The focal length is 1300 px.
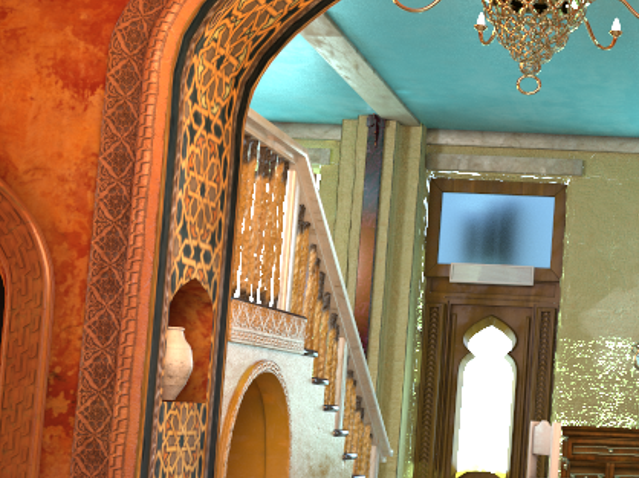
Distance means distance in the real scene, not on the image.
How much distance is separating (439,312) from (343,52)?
12.4ft

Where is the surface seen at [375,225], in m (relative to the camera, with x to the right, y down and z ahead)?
(0.57, -0.14, 14.01)

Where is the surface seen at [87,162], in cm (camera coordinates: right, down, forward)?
(-109, -36, 700)

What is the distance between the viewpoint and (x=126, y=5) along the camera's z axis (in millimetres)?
7056

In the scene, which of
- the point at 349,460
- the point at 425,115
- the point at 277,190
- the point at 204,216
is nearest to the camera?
the point at 204,216

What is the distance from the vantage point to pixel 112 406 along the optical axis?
6756 mm

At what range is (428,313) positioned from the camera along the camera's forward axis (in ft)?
47.5

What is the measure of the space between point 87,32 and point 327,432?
403 centimetres

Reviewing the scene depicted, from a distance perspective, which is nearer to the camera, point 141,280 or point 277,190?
point 141,280

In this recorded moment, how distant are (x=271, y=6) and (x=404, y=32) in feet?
11.8

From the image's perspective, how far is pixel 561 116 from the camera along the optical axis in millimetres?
13367

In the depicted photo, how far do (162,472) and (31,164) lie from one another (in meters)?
1.66

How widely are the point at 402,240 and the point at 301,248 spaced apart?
428cm

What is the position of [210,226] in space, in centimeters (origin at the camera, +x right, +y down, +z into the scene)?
(-57, -6, 756)

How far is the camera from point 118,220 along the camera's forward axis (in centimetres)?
689

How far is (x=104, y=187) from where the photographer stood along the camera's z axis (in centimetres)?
693

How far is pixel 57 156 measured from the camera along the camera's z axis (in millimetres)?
7042

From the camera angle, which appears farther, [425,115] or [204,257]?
[425,115]

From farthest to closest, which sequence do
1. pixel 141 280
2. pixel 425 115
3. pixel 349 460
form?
pixel 425 115 → pixel 349 460 → pixel 141 280

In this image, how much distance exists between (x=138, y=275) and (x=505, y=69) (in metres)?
5.84

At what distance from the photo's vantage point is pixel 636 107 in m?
12.6

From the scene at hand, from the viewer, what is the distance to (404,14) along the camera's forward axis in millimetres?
10540

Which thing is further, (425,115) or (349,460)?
(425,115)
